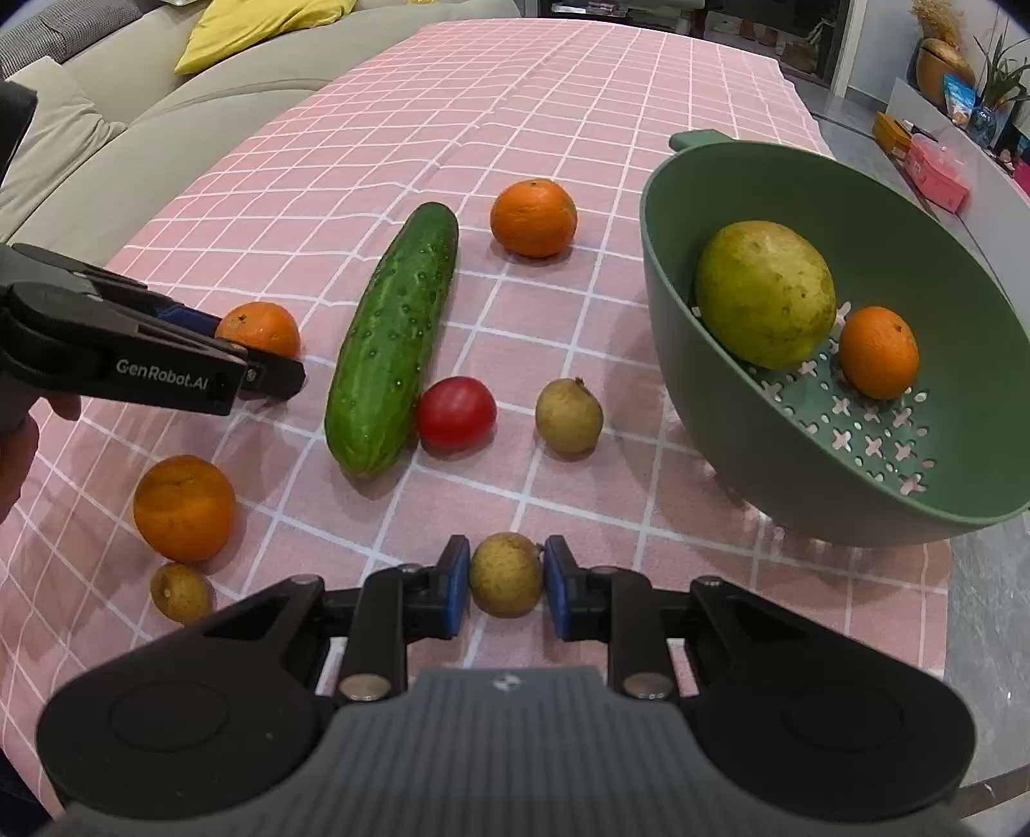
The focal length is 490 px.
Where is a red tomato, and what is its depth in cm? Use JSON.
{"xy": [456, 414], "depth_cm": 18.0}
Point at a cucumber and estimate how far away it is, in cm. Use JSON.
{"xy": [396, 335], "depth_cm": 18.4}
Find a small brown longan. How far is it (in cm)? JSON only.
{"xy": [506, 575], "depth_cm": 13.7}
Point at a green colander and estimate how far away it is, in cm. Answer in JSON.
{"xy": [805, 464], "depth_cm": 10.7}
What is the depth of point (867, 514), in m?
0.105
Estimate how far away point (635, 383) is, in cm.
20.9
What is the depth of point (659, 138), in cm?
34.3
